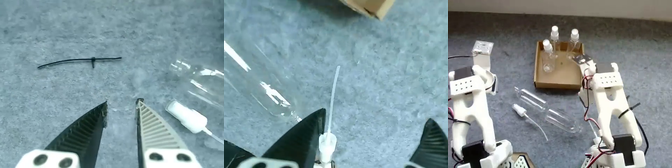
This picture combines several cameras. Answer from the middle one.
Q: Judge whether the box at x=370, y=8 lies more than 30cm away from the camera. Write 1 for yes and 0 for no.
A: 0
Q: Which sits in front relative to the camera, the point at x=379, y=65 or the point at x=383, y=145?
A: The point at x=379, y=65 is closer to the camera.
Q: Taking 22cm as the threshold, is the point at x=329, y=54 beyond it from the camera? Write 1 for yes and 0 for no.
A: 0
Q: Distance of the point at x=362, y=100 relative to the box at x=370, y=8 in centimetres?
A: Best guess: 10.2cm.
